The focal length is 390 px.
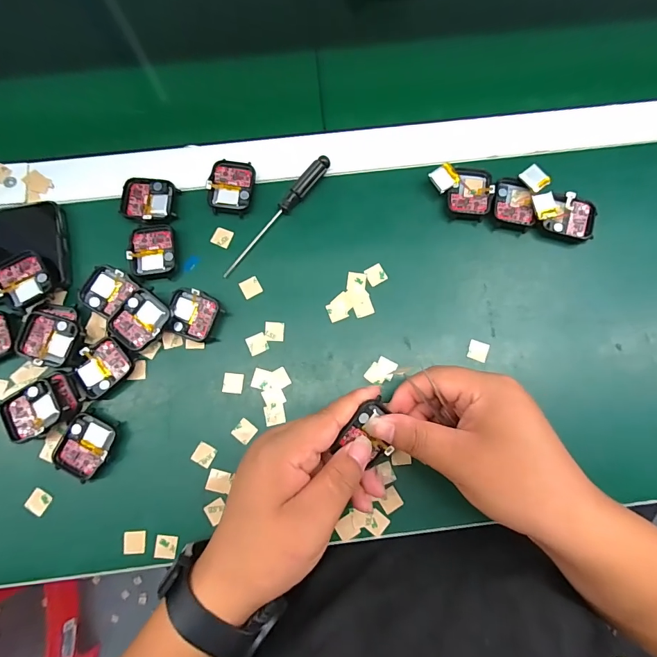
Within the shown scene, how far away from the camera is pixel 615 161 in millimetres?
349

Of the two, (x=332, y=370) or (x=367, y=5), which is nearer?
(x=332, y=370)

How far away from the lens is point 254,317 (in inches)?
12.75

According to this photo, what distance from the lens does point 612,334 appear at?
31.9 cm

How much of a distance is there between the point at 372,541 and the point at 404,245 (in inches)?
9.25

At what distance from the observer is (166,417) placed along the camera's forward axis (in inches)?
12.13

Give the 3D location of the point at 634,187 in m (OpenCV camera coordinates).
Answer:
(0.275, -0.126, 0.345)

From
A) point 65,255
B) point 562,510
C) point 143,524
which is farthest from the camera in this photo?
point 65,255

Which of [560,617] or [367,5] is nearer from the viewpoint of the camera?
[560,617]

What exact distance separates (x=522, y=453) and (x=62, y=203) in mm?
396

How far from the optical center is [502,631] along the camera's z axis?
0.732 feet

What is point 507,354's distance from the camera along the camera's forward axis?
0.315 m

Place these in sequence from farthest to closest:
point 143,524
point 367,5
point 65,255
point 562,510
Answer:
point 367,5 > point 65,255 > point 143,524 > point 562,510

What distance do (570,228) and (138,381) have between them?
0.378 meters

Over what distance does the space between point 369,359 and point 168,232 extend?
197 mm

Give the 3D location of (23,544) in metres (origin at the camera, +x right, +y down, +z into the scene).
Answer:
(-0.224, 0.159, 0.294)

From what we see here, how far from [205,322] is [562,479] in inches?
10.40

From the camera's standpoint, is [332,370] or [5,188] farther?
[5,188]

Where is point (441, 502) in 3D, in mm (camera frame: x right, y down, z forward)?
(85, 131, 292)

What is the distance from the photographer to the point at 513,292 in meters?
0.327

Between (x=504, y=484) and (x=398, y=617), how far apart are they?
104 millimetres

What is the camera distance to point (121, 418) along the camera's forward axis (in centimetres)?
31.1

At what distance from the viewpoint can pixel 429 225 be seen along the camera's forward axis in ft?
1.098
